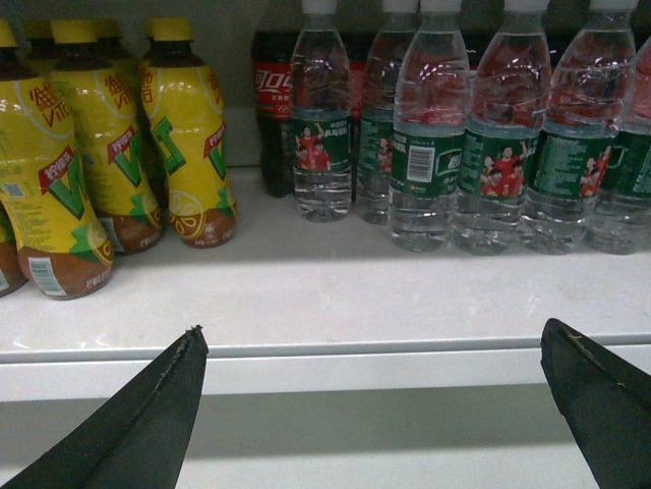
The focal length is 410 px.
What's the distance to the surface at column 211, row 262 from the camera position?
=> 39 cm.
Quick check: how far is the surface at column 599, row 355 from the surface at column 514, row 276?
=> 30 cm.
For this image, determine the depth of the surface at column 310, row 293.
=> 35 cm.
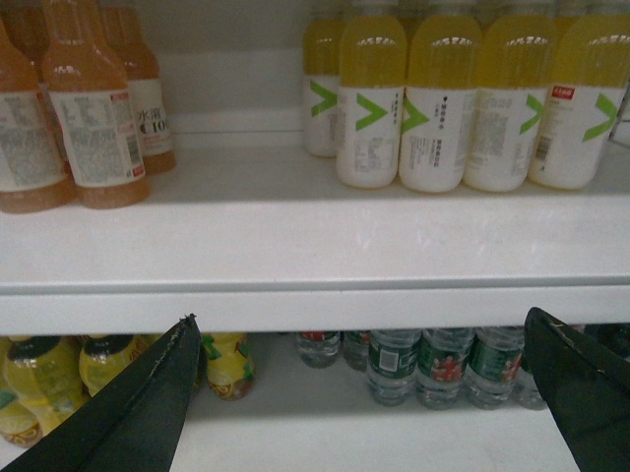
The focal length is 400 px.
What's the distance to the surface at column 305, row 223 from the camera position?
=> 35 cm.
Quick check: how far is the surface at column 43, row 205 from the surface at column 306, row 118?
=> 30 cm.
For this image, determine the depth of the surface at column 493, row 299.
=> 27 cm.
